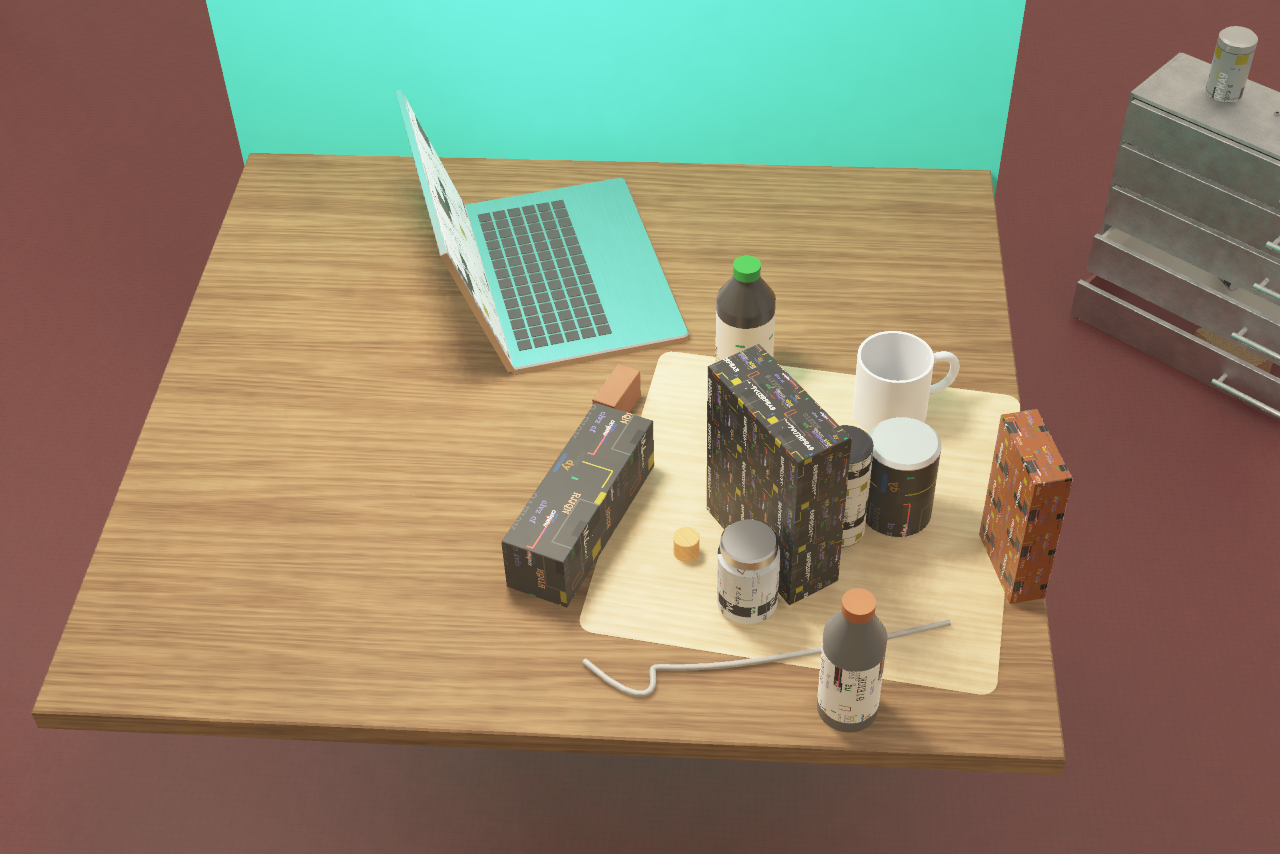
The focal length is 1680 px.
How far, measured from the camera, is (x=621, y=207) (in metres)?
2.127

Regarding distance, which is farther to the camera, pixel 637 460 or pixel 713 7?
pixel 713 7

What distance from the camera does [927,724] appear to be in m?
1.582

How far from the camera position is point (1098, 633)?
280.4 cm

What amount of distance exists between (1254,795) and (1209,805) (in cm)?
7.5

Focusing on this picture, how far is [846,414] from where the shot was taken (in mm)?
1873

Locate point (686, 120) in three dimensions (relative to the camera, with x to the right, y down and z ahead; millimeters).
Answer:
(60, -395, 2162)

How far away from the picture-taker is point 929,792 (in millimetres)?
2596

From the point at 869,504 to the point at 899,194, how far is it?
57.5 cm

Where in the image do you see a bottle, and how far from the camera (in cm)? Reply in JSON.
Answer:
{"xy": [852, 664], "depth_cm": 150.3}

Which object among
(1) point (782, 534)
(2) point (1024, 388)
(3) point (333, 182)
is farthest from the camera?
(2) point (1024, 388)

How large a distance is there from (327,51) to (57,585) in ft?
4.144

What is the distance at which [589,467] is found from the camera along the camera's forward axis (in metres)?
1.727

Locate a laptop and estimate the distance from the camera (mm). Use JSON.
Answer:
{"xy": [550, 267], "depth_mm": 2046}

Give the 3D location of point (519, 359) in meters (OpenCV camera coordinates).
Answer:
(-0.139, -0.078, 1.933)

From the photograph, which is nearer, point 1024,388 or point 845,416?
point 845,416

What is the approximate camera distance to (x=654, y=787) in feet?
8.575

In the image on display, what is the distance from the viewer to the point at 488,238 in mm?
2088

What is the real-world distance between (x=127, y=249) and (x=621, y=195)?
5.875 feet
